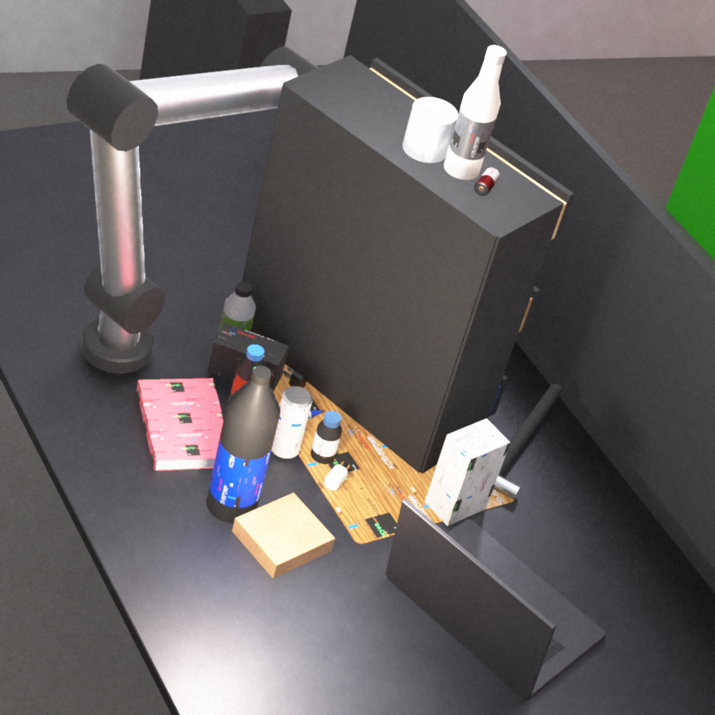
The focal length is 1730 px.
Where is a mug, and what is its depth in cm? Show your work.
Location: (430, 129)
Edge pixels: (421, 160), (438, 98)
Span in the image = √((438 − 421)² + (160 − 98)²) = 64 px
True span ≈ 10.9 cm
Distance from the camera = focal length × true span ÷ span in the image = 1730 × 10.9 ÷ 64 = 294.6 cm
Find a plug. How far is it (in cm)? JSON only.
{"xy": [336, 477], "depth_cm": 300.7}
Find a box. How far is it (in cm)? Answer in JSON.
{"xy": [237, 348], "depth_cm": 313.3}
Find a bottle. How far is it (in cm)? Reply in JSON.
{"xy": [327, 438], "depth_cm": 302.6}
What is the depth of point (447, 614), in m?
2.81
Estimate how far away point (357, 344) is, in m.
3.08
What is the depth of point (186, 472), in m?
2.99
